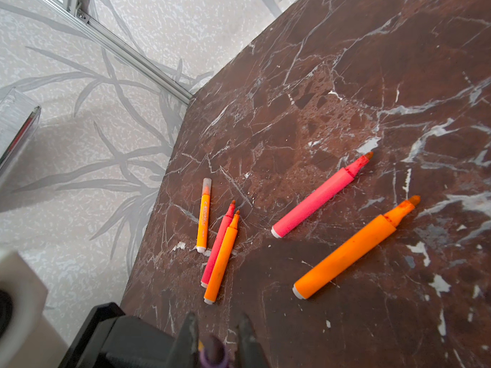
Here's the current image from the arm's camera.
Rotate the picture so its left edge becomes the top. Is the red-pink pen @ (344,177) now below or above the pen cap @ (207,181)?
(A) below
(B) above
(A)

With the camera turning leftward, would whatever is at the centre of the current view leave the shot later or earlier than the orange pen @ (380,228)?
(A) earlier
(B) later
(B)

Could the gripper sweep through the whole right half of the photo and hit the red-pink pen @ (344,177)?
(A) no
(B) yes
(B)

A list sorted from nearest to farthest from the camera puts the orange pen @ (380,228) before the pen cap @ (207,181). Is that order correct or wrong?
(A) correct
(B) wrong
(A)

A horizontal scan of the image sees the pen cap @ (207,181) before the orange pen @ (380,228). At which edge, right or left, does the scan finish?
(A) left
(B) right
(B)

